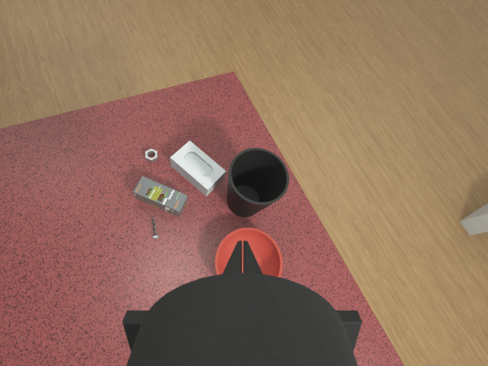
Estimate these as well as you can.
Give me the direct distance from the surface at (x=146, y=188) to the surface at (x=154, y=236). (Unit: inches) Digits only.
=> 2.5
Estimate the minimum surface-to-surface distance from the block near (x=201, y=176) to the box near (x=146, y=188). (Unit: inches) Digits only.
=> 0.9
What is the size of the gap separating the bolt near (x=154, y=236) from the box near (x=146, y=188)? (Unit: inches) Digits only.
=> 0.6
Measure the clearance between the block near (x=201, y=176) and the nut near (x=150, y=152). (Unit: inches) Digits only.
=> 0.8
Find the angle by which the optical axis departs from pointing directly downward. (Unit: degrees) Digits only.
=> 25
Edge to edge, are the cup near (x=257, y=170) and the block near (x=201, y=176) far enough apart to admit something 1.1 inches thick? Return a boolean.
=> False
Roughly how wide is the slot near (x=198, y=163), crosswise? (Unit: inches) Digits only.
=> 0.7
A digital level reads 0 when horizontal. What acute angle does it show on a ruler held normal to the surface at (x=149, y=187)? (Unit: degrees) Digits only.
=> 90
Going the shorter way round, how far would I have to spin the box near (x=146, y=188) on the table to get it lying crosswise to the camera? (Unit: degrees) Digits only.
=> 21
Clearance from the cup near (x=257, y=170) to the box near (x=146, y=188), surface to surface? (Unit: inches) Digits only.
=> 2.0
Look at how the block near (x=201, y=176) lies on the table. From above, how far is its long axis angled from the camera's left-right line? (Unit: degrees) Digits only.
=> 39
